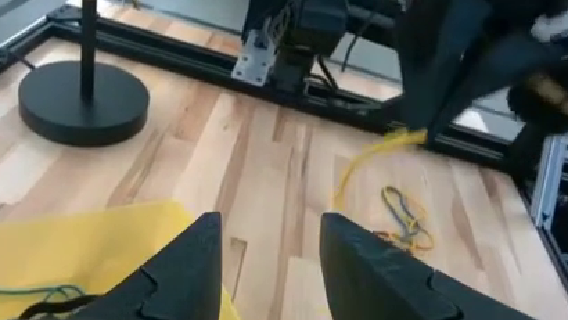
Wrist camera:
is pixel (384, 234) more distant from the lens than pixel (423, 43)
(yes/no) Yes.
Work out how far pixel (272, 11) is from the camera's viewpoint. In inches, please. Digits only. 25
Depth comparison between pixel (229, 238) and pixel (39, 54): which is farther? pixel (39, 54)
How far does the camera sit from pixel (172, 283)? In inches, please. Digits only. 3
Estimate the camera's range to pixel (407, 194). In inches, please. Digits only. 23
